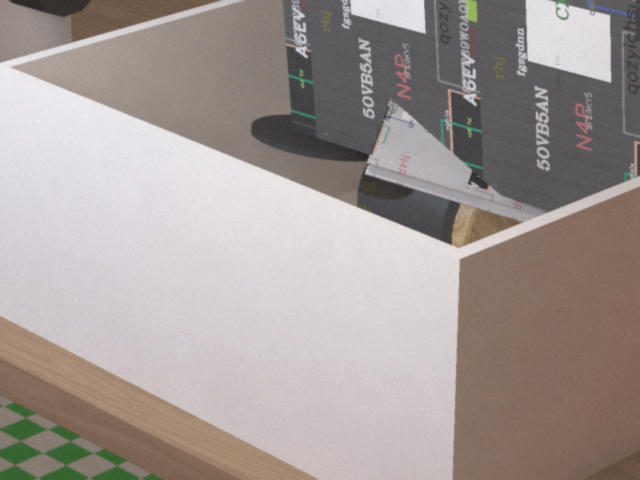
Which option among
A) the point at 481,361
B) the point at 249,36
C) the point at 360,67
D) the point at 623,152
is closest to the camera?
the point at 481,361

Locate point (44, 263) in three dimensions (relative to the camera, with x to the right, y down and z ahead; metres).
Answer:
(-0.172, 0.015, 1.556)

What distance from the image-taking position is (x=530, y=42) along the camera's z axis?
1473mm

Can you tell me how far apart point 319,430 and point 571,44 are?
27.0cm

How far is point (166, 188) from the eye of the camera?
144.3cm

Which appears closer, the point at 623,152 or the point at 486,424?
the point at 486,424

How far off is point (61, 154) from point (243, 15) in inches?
8.50

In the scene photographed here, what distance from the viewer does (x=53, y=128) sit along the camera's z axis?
1.51 metres

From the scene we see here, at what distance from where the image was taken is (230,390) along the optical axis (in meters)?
1.45

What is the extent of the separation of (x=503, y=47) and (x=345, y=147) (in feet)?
0.57

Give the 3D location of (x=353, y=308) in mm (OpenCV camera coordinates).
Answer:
(18, 37, 1351)

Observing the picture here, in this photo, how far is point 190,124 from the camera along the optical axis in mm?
1666

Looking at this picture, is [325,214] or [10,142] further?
[10,142]

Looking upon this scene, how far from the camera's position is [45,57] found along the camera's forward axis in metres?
1.56

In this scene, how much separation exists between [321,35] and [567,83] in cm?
19.6

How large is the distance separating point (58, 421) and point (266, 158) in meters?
0.29

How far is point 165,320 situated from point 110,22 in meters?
0.72

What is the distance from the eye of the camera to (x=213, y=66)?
1.67 metres

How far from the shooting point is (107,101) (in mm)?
1608

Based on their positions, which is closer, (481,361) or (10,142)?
(481,361)

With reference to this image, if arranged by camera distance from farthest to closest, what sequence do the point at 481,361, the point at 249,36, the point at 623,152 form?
1. the point at 249,36
2. the point at 623,152
3. the point at 481,361

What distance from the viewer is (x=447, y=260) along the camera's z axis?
1286mm

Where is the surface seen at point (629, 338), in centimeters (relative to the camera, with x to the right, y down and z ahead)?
(17.5, 5.6, 140.8)
